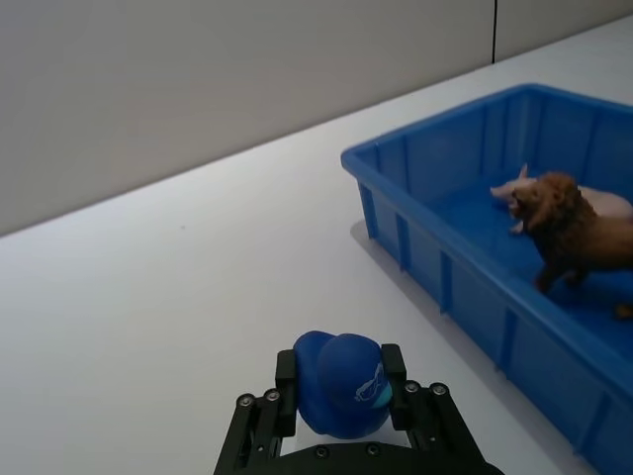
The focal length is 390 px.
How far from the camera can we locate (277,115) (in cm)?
51.2

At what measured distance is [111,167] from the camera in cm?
46.2

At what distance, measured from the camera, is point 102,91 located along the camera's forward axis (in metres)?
0.420

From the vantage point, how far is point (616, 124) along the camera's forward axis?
25.5cm

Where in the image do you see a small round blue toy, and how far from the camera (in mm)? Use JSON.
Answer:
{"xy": [342, 386], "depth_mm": 153}

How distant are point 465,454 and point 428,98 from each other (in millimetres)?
484

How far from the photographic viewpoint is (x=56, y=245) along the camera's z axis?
15.34 inches

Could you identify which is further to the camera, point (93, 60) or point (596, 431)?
point (93, 60)

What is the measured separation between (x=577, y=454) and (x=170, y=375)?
0.699 ft

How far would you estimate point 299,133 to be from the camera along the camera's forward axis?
0.515 metres

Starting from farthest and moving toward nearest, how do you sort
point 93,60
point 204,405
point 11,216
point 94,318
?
point 11,216 → point 93,60 → point 94,318 → point 204,405

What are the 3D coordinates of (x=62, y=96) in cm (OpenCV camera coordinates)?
(-27.0, -14.3, 40.7)

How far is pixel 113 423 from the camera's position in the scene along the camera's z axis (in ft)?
0.712

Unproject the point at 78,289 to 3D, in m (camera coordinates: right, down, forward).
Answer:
(-0.201, 0.048, 0.324)

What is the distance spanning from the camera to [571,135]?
0.289 m

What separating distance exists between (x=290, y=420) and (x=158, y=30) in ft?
1.380

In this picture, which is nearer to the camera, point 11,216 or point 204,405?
point 204,405

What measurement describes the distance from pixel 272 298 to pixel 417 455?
16.9 cm
